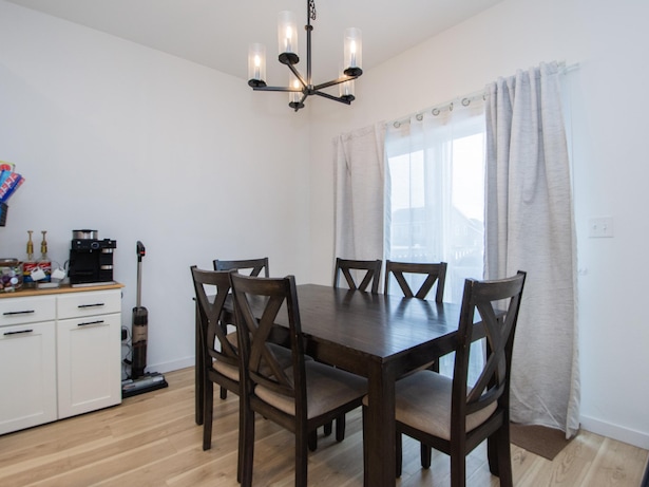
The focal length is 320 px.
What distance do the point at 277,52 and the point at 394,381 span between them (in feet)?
9.56

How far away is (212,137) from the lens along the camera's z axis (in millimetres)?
3188

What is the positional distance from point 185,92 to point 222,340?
97.2 inches

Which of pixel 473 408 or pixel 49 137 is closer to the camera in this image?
pixel 473 408

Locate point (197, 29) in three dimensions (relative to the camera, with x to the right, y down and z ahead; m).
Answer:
(-1.02, -1.72, 2.59)

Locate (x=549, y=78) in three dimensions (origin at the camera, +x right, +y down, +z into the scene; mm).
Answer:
(1376, -1009, 2006)

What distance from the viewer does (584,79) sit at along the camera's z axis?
197 centimetres

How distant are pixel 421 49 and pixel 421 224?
4.92 feet

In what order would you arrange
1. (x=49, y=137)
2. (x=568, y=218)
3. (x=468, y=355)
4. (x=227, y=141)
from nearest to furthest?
(x=468, y=355)
(x=568, y=218)
(x=49, y=137)
(x=227, y=141)

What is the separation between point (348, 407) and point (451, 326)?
0.56m

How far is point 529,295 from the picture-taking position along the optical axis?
2.06 metres

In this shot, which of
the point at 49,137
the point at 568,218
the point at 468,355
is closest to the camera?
the point at 468,355

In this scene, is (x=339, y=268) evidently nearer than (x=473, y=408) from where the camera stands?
No

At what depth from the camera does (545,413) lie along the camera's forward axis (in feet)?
6.55

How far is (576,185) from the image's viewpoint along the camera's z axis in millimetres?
1993

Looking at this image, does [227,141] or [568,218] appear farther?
[227,141]

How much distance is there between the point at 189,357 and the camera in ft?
9.92

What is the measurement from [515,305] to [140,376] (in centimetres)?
268

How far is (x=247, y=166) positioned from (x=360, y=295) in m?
2.03

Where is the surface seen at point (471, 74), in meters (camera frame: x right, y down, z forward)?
(1.11, -1.28, 2.47)

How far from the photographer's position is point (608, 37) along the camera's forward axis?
189 centimetres

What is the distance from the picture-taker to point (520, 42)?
2213 mm

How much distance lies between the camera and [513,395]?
2091mm
